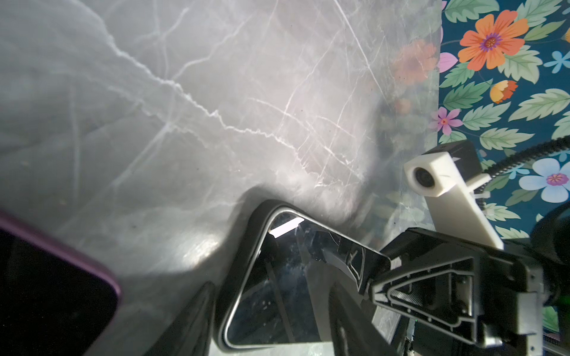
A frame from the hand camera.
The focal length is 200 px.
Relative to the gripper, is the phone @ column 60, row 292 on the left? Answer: Yes
